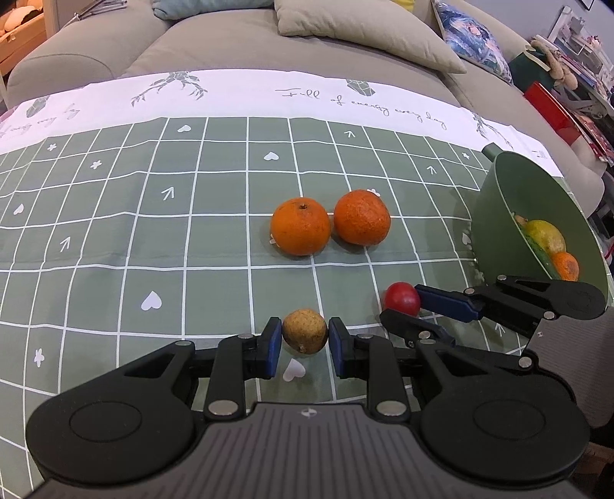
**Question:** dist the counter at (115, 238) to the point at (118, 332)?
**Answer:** around 7.7 centimeters

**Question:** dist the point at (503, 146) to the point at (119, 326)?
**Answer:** around 62.0 centimeters

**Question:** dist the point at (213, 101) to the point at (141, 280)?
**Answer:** around 24.5 centimeters

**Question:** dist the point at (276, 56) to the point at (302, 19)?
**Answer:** around 13.8 centimeters

